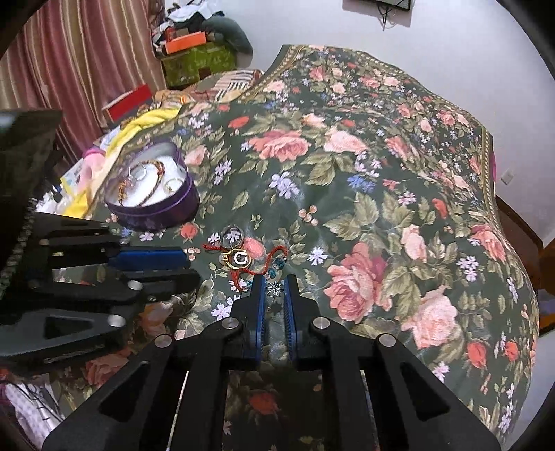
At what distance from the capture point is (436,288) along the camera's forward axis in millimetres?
121

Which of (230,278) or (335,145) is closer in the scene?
(230,278)

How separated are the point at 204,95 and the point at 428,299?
107.2 cm

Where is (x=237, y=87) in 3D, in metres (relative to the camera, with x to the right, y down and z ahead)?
(-0.155, -0.677, 0.854)

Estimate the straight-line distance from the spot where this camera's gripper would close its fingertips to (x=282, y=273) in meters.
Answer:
0.033

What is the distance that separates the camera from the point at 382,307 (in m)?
0.129

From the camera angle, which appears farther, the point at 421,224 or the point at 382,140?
the point at 382,140

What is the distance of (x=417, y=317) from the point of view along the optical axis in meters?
0.111

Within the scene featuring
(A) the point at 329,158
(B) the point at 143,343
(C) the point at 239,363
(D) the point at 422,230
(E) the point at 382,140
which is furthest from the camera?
(E) the point at 382,140

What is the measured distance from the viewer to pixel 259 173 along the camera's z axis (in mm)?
195

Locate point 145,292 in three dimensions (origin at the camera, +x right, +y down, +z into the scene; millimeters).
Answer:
(-66, 33, 96)

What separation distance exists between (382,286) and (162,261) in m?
0.161

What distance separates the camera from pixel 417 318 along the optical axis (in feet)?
0.364

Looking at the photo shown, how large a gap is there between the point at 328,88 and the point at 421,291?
21.74 inches

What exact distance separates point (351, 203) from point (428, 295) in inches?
3.96

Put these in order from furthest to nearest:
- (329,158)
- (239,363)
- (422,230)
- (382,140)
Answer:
(382,140)
(329,158)
(422,230)
(239,363)

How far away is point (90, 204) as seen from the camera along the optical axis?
280 millimetres

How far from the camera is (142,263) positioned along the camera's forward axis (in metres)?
0.130

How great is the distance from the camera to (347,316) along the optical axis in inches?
5.52

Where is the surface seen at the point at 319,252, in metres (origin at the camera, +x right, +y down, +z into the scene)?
(0.039, 0.018, 0.168)

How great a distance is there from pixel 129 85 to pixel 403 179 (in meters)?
1.934

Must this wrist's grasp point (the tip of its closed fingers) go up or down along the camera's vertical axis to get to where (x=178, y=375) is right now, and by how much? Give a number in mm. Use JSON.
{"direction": "down", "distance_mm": 17}

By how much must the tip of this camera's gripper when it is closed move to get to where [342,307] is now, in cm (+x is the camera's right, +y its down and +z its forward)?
(5.2, 2.0, 1.4)

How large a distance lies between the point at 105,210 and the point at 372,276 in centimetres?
28.6

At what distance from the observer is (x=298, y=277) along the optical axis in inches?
6.21

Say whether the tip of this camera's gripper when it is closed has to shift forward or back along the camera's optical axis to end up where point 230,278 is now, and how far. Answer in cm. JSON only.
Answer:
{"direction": "forward", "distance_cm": 3.3}

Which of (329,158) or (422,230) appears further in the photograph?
(329,158)
